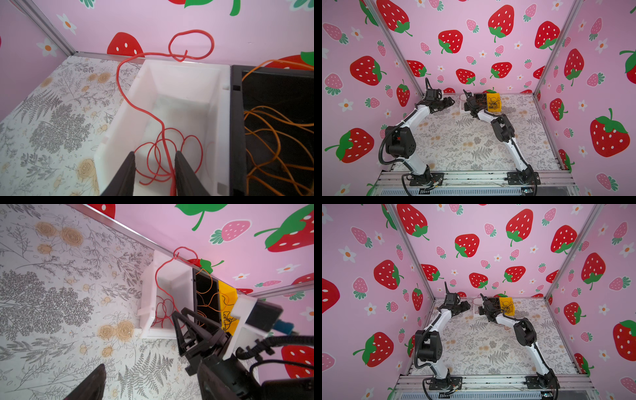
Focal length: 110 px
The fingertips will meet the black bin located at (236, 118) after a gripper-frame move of eight centimetres to the right, two centimetres up and two centimetres forward.
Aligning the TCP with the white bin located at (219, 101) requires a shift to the right.
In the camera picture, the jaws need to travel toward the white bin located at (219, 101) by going up.
